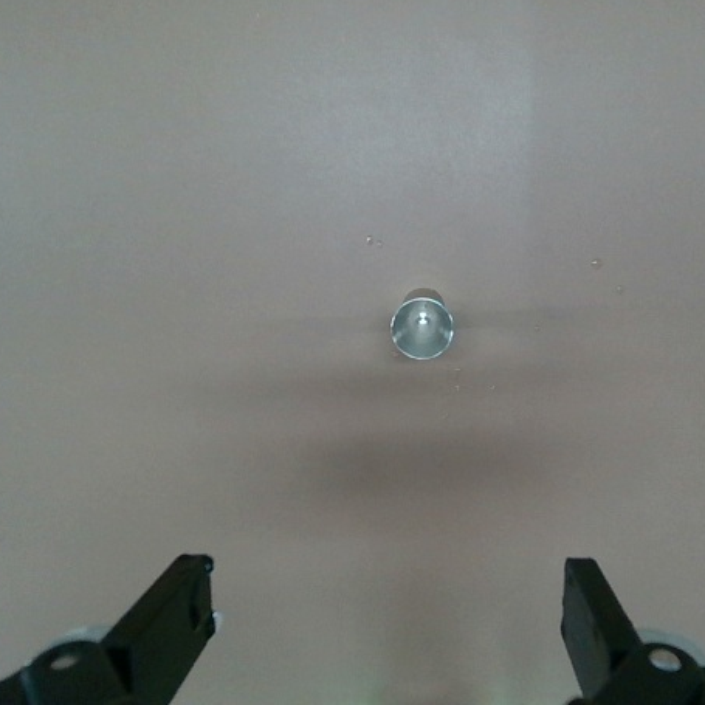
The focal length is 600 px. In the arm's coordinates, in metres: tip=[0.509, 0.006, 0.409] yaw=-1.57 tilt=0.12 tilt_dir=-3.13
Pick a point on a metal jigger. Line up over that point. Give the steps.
Metal jigger: at (420, 329)
Where the gripper would land: (416, 319)
Offset right in the picture ~ 0.003 m
Offset up in the picture ~ -0.009 m
Picture right, in the arm's axes = (cos(yaw), sin(yaw)) = (cos(-1.57), sin(-1.57)) = (0.001, -1.000)
Picture up, in the arm's axes = (-sin(yaw), cos(yaw)) = (1.000, 0.001)
Move = offset right * picture right + offset up * picture up = 0.003 * (0.001, -1.000) + (-0.009) * (1.000, 0.001) = (-0.009, -0.003) m
Target = tip + move = (0.509, 0.006) + (-0.009, -0.003) = (0.500, 0.003) m
Length of the move = sqrt((-0.009)**2 + (-0.003)**2) = 0.009 m
Lined up already (within 0.02 m)? 0.009 < 0.02, so yes
